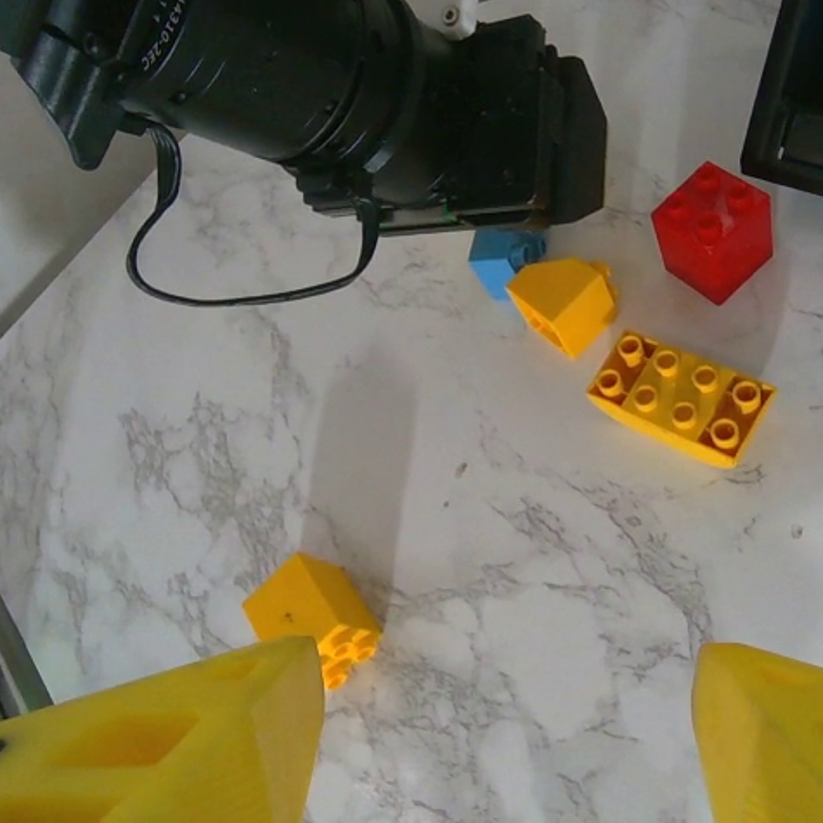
1. If you average the pixel positions of the small yellow cube at 311,617 and the long yellow brick at 681,395, is the result to the left or right of the long yellow brick at 681,395?
left
2. The yellow sloped brick at 560,304 would vanish from the frame earliest under a pan in which direction, left or right?
left
3. If the picture were reflected across its vertical centre line, is the yellow sloped brick at 560,304 then to the left or right of the small yellow cube at 311,617?
left
